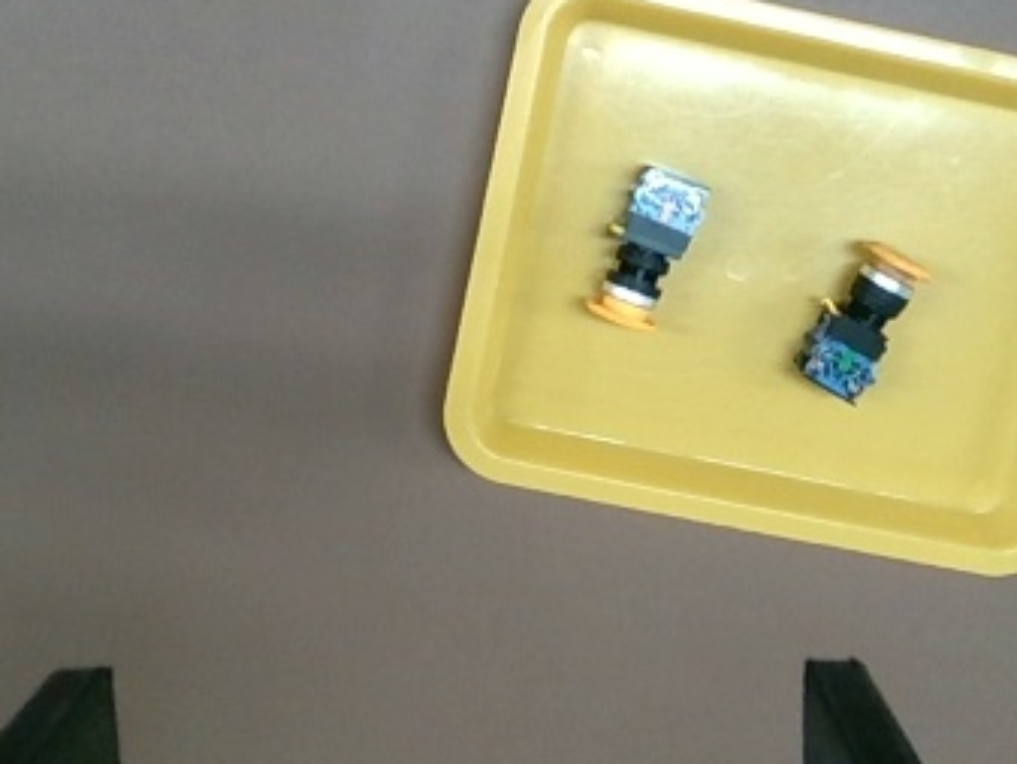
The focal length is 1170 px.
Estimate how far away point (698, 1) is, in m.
0.57
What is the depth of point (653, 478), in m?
0.61
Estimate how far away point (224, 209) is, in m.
0.61
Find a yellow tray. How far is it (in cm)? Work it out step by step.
Pixel: (1009, 170)
Opposite edges: (751, 529), (859, 24)
Apparent size = √((859 - 751)² + (529 - 24)²) = 516 px
True size ≈ 26.3 cm
Distance = focal length × true size / apparent size = 1170 × 26.3 / 516 = 59.6 cm
